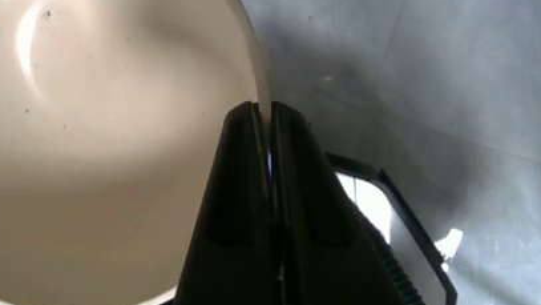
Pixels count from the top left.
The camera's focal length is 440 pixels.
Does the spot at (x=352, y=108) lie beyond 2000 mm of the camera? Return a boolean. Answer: False
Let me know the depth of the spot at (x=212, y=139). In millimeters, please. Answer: 158 mm
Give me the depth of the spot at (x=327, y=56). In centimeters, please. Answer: 66.4 cm
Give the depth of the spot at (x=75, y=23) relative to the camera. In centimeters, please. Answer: 15.6 cm
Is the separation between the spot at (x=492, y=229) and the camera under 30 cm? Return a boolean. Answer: False
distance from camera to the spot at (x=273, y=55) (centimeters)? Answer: 68.2 cm
